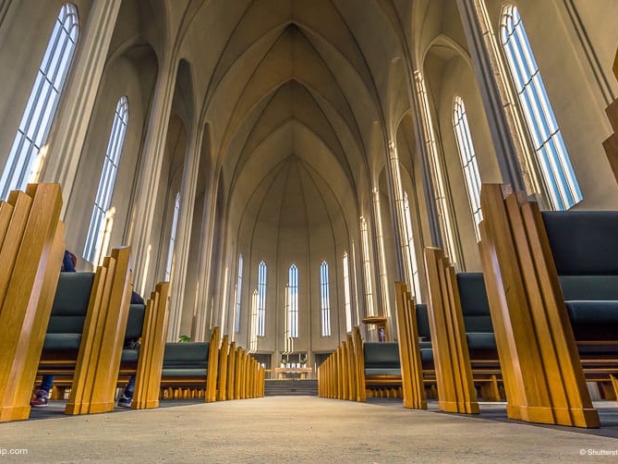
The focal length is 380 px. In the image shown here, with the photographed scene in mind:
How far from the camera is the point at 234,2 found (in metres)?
11.1

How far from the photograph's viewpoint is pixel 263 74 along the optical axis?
1387cm

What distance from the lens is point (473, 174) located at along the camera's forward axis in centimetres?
1001

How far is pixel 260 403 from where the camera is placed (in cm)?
452

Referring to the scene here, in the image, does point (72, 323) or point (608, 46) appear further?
point (608, 46)

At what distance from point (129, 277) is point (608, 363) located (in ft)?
10.4

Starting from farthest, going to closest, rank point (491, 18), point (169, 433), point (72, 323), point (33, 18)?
1. point (491, 18)
2. point (33, 18)
3. point (72, 323)
4. point (169, 433)

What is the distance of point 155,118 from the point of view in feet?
25.9

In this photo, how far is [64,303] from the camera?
261cm

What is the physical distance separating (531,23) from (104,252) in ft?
34.8

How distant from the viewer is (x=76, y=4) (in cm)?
756

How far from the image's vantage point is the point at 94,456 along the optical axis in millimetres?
766

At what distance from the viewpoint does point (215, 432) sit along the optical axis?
1285mm

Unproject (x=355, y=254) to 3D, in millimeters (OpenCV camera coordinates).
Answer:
(2127, 1049, 17440)

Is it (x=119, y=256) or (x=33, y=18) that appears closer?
(x=119, y=256)

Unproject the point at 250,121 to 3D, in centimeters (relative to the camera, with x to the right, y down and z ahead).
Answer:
(-241, -456, 1545)

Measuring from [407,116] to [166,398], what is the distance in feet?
36.2

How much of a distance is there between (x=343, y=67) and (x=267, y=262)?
1088 centimetres

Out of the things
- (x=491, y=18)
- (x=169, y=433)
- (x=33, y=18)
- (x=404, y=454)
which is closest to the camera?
(x=404, y=454)

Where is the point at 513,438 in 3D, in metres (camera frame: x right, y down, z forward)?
(0.57, 0.57, 1.06)

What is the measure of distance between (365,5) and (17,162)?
9397mm

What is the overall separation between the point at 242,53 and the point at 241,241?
9299mm
